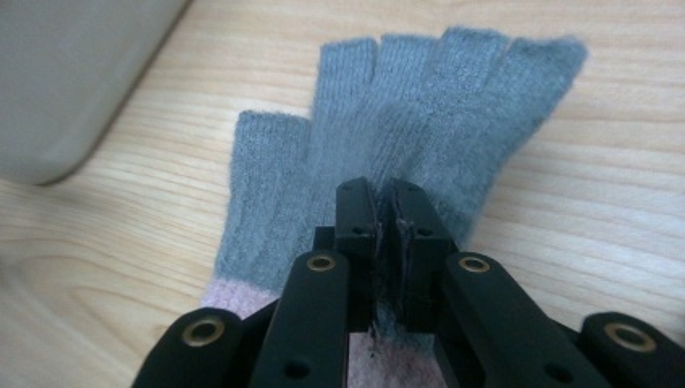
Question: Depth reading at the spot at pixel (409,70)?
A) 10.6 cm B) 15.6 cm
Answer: A)

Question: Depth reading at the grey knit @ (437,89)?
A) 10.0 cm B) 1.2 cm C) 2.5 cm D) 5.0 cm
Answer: A)

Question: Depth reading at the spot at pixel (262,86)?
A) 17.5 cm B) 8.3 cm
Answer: A)

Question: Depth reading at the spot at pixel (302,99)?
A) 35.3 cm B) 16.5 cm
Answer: B)

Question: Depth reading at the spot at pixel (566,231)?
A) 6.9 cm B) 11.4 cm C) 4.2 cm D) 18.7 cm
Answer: B)

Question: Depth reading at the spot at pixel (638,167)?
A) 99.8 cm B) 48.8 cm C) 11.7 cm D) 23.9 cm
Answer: C)

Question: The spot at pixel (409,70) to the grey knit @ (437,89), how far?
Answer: 1.2 cm.

